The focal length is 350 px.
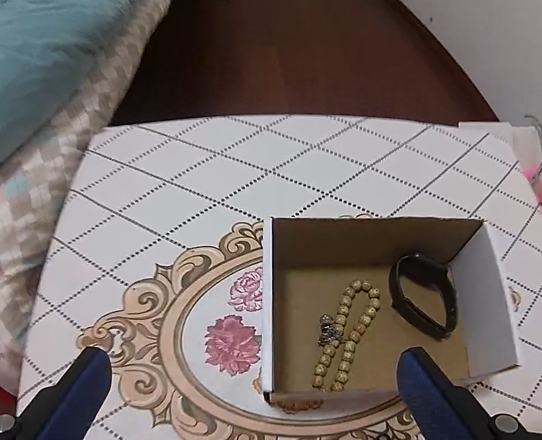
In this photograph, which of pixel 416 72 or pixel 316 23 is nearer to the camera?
pixel 416 72

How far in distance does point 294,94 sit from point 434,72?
0.676 metres

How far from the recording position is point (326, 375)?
0.800 feet

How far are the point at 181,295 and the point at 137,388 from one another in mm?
89

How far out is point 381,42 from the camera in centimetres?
142.0

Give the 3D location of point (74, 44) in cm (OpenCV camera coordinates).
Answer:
(-26.9, -25.5, 38.9)

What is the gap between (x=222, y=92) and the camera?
1.164 meters

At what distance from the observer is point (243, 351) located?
0.848 feet

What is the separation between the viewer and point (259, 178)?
0.356m

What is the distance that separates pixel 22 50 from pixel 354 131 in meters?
0.435

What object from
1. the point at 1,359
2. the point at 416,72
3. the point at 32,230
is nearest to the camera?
the point at 1,359

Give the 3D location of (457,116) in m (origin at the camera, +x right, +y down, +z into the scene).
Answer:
(0.700, -0.398, 1.135)

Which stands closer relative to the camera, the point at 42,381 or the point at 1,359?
the point at 42,381

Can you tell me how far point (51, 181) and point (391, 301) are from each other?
15.88 inches

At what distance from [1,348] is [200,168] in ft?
0.958

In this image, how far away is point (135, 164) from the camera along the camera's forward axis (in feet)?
1.218

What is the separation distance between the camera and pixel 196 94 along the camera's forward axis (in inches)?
45.66

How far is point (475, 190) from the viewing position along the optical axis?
0.353 meters

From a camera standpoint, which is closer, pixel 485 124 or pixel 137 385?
pixel 137 385

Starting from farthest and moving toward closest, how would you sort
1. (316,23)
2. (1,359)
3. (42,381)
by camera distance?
1. (316,23)
2. (1,359)
3. (42,381)

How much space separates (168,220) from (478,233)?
28.1cm

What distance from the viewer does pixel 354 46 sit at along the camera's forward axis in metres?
1.374

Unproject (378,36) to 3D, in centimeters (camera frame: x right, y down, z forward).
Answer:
(52.3, -88.8, 145.6)
